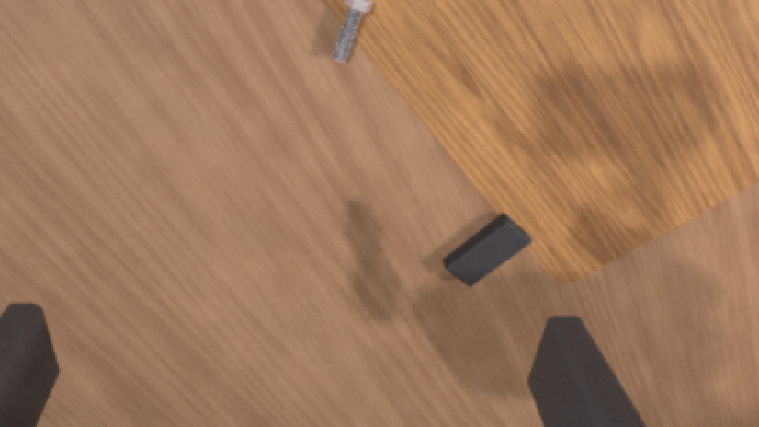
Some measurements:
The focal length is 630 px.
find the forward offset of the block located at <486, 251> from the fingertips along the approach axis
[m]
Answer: Close to 0.165 m.
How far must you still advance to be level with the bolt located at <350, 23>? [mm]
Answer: Approx. 165 mm.
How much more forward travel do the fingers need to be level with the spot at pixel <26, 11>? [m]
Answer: 0.169 m more.
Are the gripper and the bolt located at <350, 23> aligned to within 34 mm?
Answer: Yes.
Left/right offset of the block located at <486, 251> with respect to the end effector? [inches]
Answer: Roughly 3.5 in to the right.
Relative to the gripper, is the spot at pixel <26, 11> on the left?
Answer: Yes.
